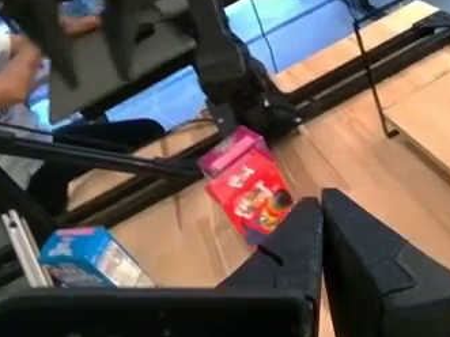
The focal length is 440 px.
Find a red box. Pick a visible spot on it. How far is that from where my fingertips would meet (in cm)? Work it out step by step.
Where the fingertips would meet: at (318, 206), depth ≈ 10.9 cm
Red box: at (249, 192), depth ≈ 48.1 cm
Ahead = object depth - fingertip depth = 48.1 - 10.9 = 37.2 cm
Right of the fingertips ≈ -3.9 cm
Down from the fingertips ≈ 4.8 cm
Total distance = √(ahead² + right² + down²) = √(37.2² + (-3.9)² + 4.8²) = 37.7 cm
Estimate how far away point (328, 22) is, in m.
2.976
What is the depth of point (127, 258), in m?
0.523
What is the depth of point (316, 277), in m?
0.066
